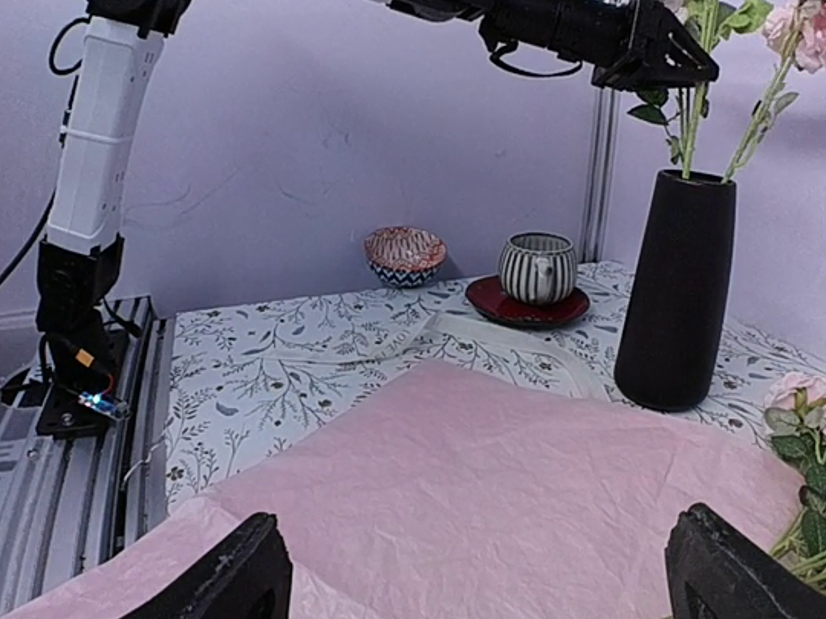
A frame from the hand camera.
**Question:** If I poke the mug on its right side, will it slide toward the centre of the photo?
**Answer:** yes

**Question:** Suppose the black vase is rotated so it points at the mug. Does it then point left or right in the camera's view?
**Answer:** left

**Question:** Should a centred tool travel towards or away from the right side of the frame to grab the black vase?
**Answer:** towards

